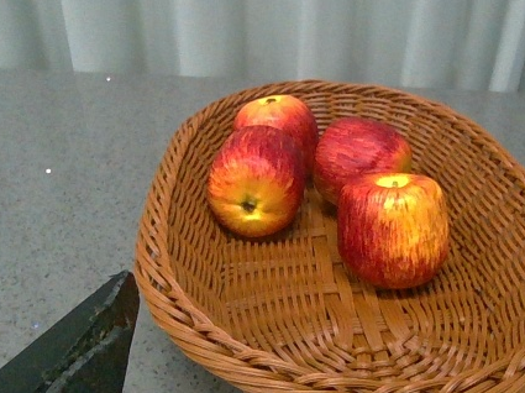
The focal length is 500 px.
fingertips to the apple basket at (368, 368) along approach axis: 90 mm
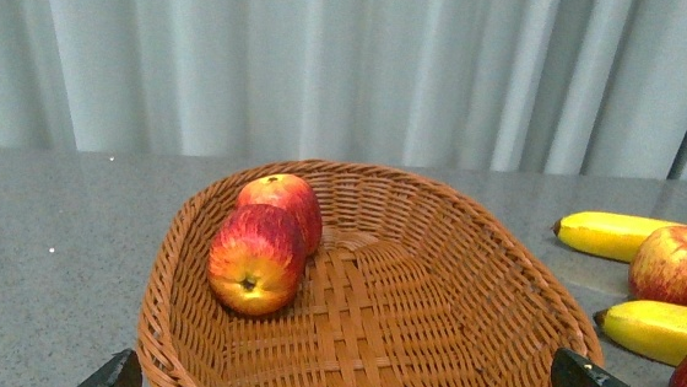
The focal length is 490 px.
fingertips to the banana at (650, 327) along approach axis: 177 mm
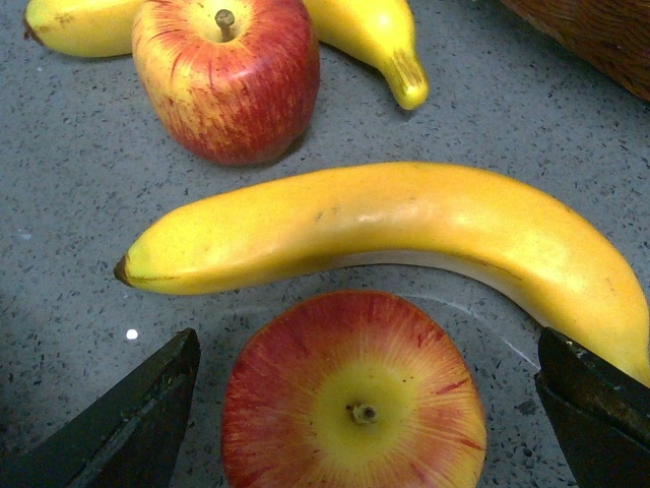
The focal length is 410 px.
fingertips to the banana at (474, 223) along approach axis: 44 mm
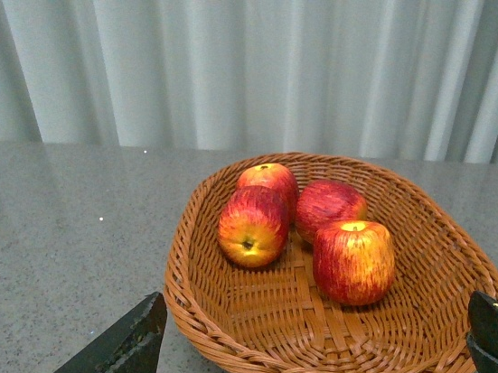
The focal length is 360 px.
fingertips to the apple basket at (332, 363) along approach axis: 90 mm
